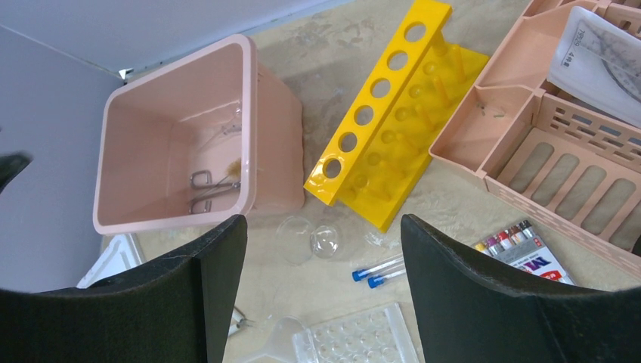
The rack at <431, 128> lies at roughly 37.2 centimetres from the camera.
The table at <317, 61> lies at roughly 49.1 centimetres from the camera.
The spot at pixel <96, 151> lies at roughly 75.0 centimetres from the camera.
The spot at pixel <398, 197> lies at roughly 38.4 centimetres from the camera.
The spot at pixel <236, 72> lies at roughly 42.8 centimetres from the camera.
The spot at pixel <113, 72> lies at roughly 79.1 centimetres from the camera.
